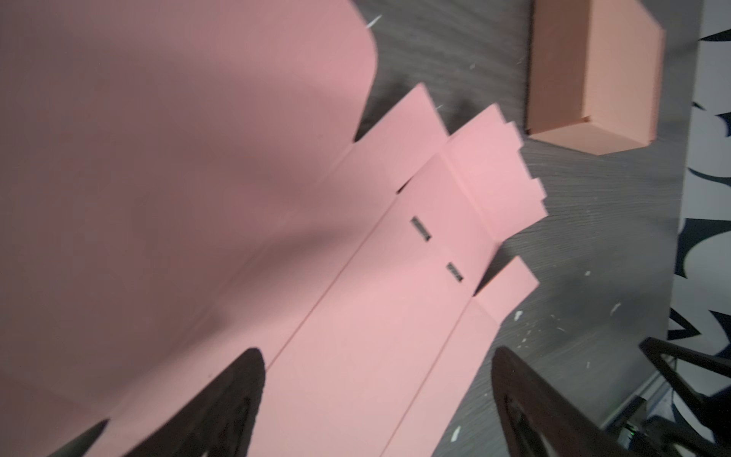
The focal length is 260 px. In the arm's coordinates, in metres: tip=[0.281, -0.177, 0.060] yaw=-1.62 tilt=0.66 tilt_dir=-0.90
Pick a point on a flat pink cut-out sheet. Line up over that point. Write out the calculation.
Flat pink cut-out sheet: at (356, 316)
Spot straight below the gripper: (325, 315)
Gap right in the image: about 0.018 m
Gap up in the image: about -0.005 m
Image right, in the arm's axes = (cos(yaw), sin(yaw)) = (cos(-1.62), sin(-1.62)) = (-0.049, -0.999)
Image up, in the arm's axes = (-sin(yaw), cos(yaw)) = (0.999, -0.049)
Move = gap right * image right + gap up * image up = 0.018 * (-0.049, -0.999) + (-0.005) * (0.999, -0.049) = (-0.006, -0.018) m
Target = tip + move = (0.281, -0.177) + (-0.006, -0.018) = (0.275, -0.195) m
Distance to move = sqrt((-0.006)^2 + (-0.018)^2) = 0.019 m
Lined up already (within 0.02 m)? 0.019 < 0.02, so yes
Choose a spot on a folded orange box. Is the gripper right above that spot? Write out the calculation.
Folded orange box: at (593, 75)
Spot straight below the gripper: (325, 315)
Gap right in the image: about 0.178 m
Gap up in the image: about 0.138 m
Image right, in the arm's axes = (cos(yaw), sin(yaw)) = (cos(-1.62), sin(-1.62)) = (-0.049, -0.999)
Image up, in the arm's axes = (-sin(yaw), cos(yaw)) = (0.999, -0.049)
Move = gap right * image right + gap up * image up = 0.178 * (-0.049, -0.999) + 0.138 * (0.999, -0.049) = (0.129, -0.185) m
Target = tip + move = (0.281, -0.177) + (0.129, -0.185) = (0.410, -0.362) m
Distance to move = sqrt(0.129^2 + (-0.185)^2) = 0.226 m
Lined up (within 0.02 m)? 0.226 >= 0.02, so no
